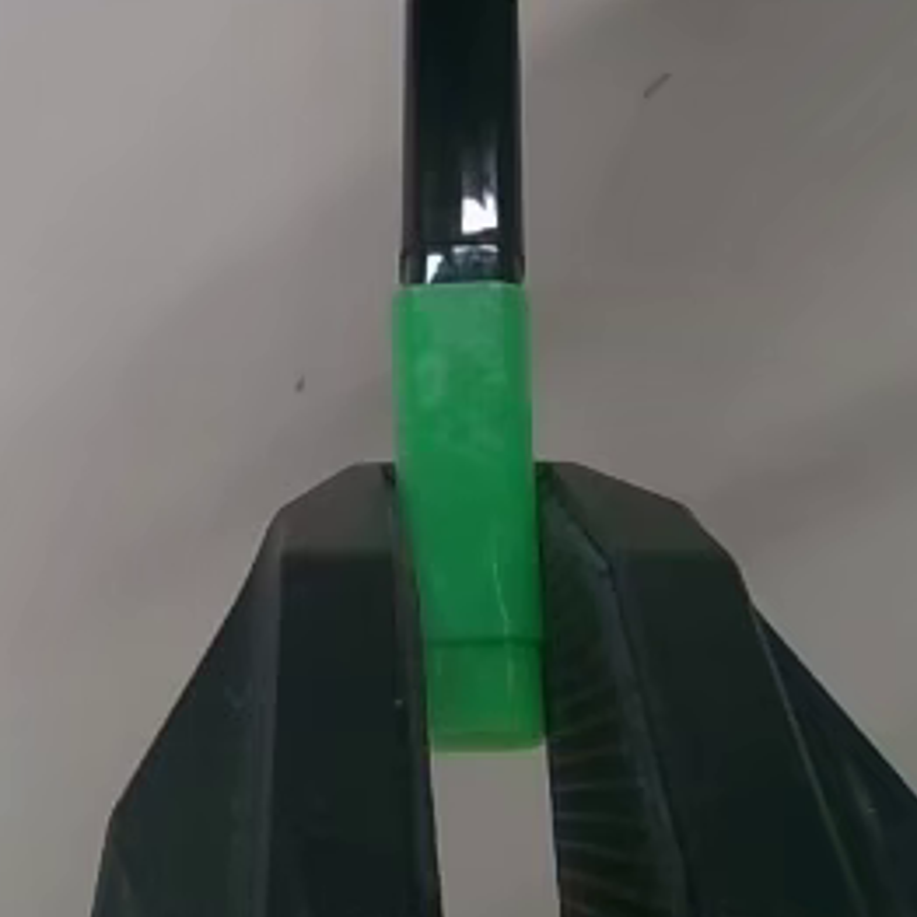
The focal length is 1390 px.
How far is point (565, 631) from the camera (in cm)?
8.4
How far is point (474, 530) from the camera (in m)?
0.09
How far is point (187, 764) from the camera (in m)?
0.07
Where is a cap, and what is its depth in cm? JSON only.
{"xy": [470, 477], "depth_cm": 9.4}
